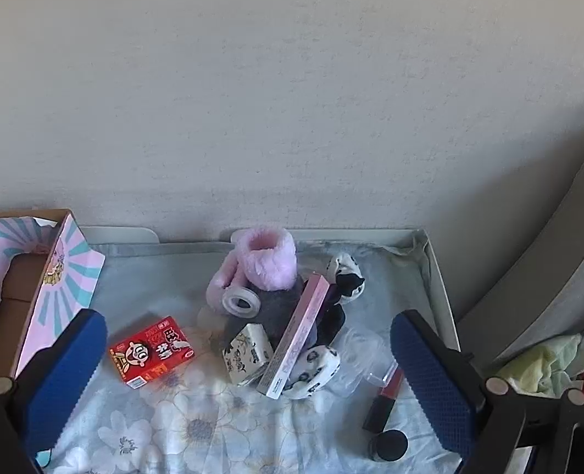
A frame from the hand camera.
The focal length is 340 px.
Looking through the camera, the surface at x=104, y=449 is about 0.266 m away.
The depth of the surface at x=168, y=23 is 0.227 m.
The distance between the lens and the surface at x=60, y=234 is 0.317 m.
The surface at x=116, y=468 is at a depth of 0.255 m.
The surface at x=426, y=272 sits 0.427 m from the camera.
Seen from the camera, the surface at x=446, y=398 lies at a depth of 0.075 m.
